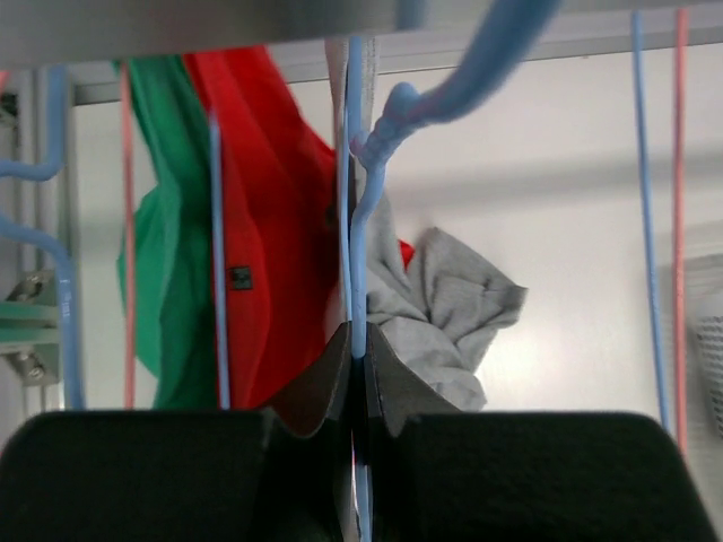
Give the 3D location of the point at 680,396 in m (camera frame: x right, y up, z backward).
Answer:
(0.378, -0.142, -0.522)

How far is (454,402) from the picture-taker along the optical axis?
0.476 m

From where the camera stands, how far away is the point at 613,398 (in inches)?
20.45

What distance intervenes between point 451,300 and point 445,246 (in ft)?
0.206

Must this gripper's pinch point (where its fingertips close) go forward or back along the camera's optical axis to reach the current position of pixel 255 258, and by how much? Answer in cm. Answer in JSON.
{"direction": "forward", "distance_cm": 12.4}

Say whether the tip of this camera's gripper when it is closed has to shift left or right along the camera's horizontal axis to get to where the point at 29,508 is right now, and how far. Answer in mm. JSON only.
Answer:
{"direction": "left", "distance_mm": 21}

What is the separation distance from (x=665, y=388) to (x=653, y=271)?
141mm

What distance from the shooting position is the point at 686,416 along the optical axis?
1.707ft

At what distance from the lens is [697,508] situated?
3.0 cm

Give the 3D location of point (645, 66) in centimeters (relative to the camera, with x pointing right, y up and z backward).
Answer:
(37.2, 28.0, -57.9)

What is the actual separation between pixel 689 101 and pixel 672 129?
0.048 metres

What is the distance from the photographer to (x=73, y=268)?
503mm

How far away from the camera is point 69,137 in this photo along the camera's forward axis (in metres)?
0.523

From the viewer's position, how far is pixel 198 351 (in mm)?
277

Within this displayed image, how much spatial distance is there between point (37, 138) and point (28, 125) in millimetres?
18

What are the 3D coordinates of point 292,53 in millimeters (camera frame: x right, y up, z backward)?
(-89, 277, -545)

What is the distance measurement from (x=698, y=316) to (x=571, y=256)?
170 millimetres

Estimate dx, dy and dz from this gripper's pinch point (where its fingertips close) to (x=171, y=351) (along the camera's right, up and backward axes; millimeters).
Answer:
(-111, -26, -108)

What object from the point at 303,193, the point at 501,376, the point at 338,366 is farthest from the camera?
the point at 501,376

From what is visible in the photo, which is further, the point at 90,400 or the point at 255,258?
the point at 90,400

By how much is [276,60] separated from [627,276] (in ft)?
1.672

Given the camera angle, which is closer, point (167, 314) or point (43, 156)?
point (167, 314)

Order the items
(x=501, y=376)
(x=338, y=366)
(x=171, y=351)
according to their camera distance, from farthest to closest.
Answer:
1. (x=501, y=376)
2. (x=171, y=351)
3. (x=338, y=366)

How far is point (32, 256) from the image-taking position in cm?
47.3

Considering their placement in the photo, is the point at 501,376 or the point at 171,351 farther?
the point at 501,376

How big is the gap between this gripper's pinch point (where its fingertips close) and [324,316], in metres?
0.158

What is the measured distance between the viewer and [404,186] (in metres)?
0.539
